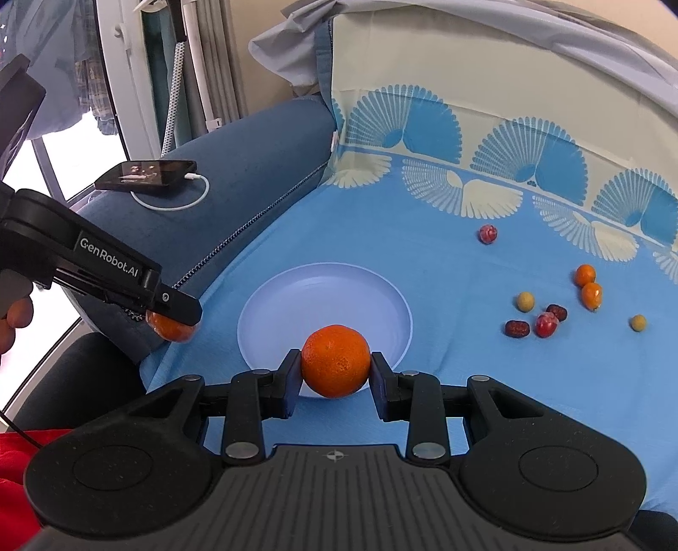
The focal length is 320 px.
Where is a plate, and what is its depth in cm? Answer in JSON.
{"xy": [304, 299], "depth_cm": 39.7}
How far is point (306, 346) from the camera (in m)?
0.133
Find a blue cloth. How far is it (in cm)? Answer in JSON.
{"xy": [594, 377], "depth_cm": 27.8}
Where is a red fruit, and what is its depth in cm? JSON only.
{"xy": [547, 322], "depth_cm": 32.8}
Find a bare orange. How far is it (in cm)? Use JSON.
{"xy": [335, 354], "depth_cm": 12.5}
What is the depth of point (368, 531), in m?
0.037
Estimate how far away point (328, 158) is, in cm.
66.6
